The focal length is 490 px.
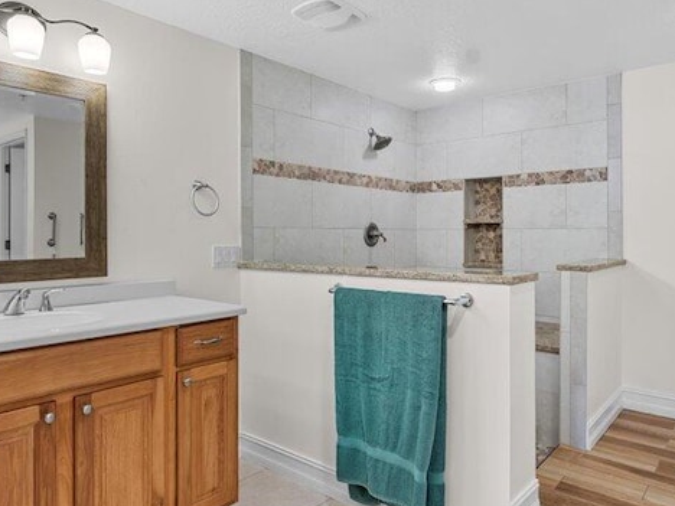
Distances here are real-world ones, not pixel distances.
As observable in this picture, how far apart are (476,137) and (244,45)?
6.18 feet

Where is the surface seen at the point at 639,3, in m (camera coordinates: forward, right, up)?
(2.08, 1.35, 1.12)

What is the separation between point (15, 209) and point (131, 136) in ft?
1.91

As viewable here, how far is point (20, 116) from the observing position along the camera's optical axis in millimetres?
2072

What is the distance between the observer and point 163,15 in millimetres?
2360

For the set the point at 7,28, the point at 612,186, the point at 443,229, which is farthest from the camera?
the point at 443,229

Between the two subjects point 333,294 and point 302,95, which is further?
point 302,95

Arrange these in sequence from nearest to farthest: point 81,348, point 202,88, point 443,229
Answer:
point 81,348
point 202,88
point 443,229

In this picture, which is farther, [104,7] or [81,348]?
[104,7]

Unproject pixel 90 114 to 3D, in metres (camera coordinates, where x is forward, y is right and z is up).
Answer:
(2.22, -1.07, 0.61)

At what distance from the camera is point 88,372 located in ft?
5.39

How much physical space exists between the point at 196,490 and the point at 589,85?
10.6ft

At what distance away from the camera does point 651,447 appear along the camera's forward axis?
2524 mm

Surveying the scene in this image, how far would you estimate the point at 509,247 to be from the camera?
3.59 meters

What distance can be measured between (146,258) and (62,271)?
0.36 meters

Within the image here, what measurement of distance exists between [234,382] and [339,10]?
1.70 m

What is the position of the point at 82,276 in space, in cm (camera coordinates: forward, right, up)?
(221, -108, -10)

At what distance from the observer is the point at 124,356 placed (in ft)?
5.68

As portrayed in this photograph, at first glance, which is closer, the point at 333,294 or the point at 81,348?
the point at 81,348

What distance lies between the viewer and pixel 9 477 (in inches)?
58.9

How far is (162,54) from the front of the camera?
8.06 feet

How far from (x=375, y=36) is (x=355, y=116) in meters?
1.00

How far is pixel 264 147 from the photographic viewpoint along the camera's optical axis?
293cm
